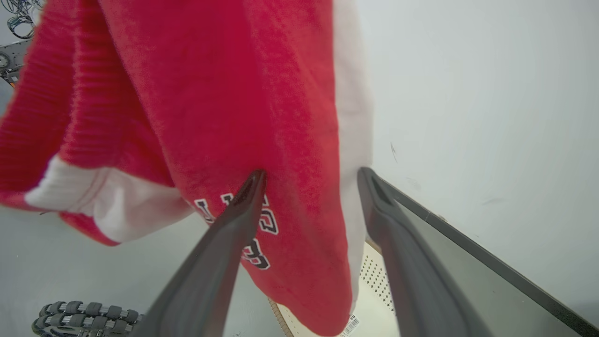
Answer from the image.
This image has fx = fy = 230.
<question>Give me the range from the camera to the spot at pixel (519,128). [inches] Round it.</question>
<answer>The spot at pixel (519,128) sits about 15 in away.</answer>
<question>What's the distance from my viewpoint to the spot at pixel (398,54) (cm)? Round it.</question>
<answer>Maybe 51 cm.</answer>
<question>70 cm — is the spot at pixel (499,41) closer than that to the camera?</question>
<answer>yes</answer>
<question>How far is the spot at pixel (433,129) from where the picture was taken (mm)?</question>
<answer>That's 528 mm.</answer>
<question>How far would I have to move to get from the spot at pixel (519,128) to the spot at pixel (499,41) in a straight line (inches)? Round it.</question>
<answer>They're about 6 in apart.</answer>
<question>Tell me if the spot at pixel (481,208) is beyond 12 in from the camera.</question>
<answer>yes</answer>
